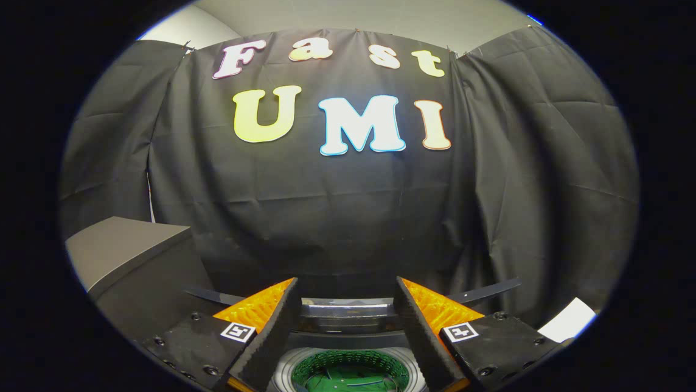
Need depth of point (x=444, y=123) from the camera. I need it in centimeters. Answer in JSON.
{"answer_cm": 85.2}
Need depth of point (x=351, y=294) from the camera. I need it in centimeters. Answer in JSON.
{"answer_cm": 87.6}
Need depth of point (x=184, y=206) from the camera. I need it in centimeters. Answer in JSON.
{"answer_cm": 70.9}
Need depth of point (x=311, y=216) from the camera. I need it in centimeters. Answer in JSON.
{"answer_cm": 82.4}
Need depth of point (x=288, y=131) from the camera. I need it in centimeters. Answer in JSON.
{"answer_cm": 81.0}
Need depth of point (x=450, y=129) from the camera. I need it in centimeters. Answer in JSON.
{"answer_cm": 85.8}
